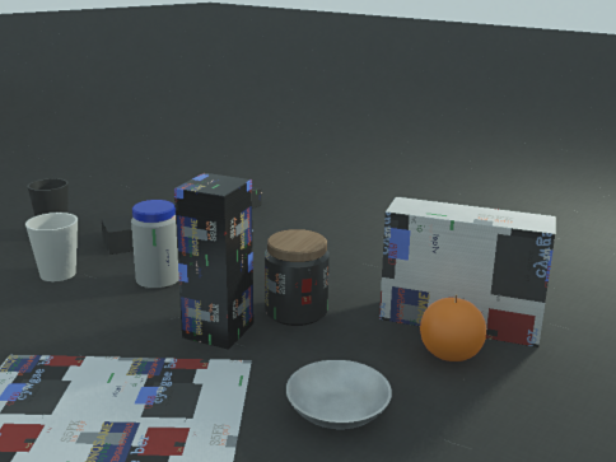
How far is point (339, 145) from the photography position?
70.87 inches

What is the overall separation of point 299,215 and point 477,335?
561 millimetres

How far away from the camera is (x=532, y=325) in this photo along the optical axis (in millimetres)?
883

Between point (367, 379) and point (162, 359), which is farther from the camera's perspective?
point (162, 359)

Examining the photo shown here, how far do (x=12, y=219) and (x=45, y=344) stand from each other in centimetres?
47.8

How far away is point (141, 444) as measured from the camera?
0.711m

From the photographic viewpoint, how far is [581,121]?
6.924ft

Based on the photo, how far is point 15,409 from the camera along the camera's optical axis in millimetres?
763

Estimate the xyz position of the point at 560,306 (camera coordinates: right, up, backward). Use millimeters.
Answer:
(364, -108, -997)

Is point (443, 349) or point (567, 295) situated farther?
point (567, 295)

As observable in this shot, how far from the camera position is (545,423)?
2.462 feet

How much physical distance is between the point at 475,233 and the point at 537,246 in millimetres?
76

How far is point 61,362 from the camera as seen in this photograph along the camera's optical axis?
84.8 cm

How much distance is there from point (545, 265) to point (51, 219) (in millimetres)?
723

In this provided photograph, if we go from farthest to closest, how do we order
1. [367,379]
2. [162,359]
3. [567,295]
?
[567,295], [162,359], [367,379]

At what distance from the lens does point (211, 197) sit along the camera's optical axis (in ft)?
2.653

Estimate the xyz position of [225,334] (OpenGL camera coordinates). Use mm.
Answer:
(-102, -128, -871)
